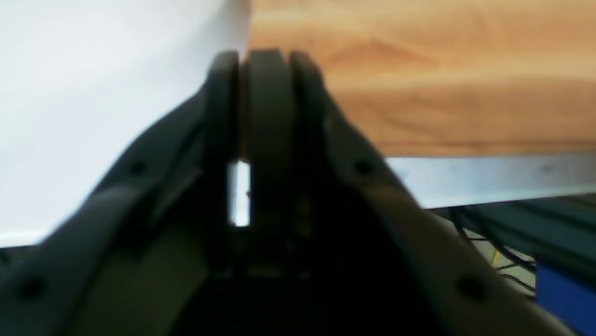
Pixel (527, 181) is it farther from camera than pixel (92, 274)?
yes
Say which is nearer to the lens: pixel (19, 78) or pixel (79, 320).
pixel (79, 320)
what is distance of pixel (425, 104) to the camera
roughly 185 mm
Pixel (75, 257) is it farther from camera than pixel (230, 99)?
no
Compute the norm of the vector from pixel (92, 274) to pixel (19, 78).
roughly 111 mm
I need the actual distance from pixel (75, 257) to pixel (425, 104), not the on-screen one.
roughly 142 mm
